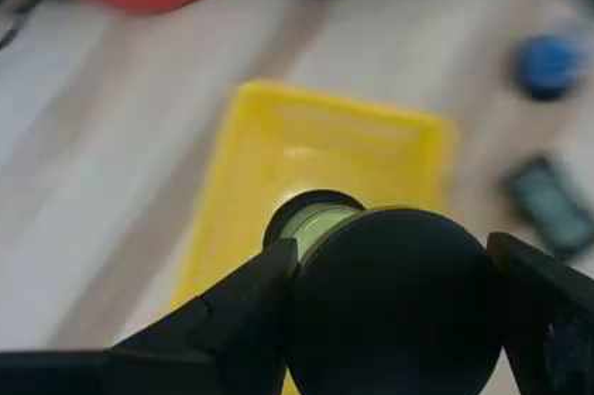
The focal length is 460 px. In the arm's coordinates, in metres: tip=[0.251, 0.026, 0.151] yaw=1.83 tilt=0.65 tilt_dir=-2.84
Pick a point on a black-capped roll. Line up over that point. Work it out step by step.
Black-capped roll: at (387, 305)
Where the gripper would land: (396, 254)
Offset right in the picture ≈ -0.002 m
Offset up in the picture ≈ -0.012 m
Picture right, in the arm's axes = (cos(yaw), sin(yaw)) = (cos(1.83), sin(1.83)) = (-0.256, 0.967)
Picture up, in the arm's axes = (-sin(yaw), cos(yaw)) = (-0.967, -0.256)
Move = offset right · picture right + offset up · picture up = -0.002 · (-0.256, 0.967) + (-0.012) · (-0.967, -0.256) = (0.012, 0.001) m
Goal = tip + move = (0.251, 0.026) + (0.012, 0.001) = (0.263, 0.027) m
Distance to move = √(0.012² + 0.001²) = 0.012 m
Already lined up (within 0.02 m)? 0.012 < 0.02, so yes
